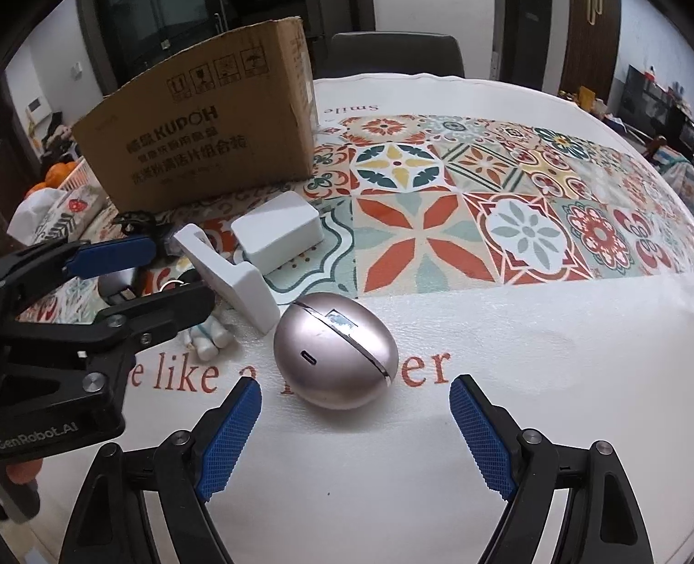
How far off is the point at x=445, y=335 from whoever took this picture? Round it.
6 in, roughly.
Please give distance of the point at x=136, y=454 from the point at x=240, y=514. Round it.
3 in or so.
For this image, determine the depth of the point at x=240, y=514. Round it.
Roughly 4 in.
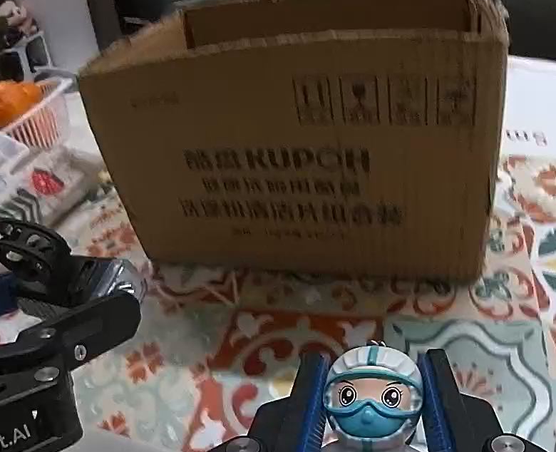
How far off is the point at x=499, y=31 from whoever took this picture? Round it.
6 in, roughly.
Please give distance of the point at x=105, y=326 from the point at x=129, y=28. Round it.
74 in or so.
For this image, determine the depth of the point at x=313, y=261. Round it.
Roughly 11 in.
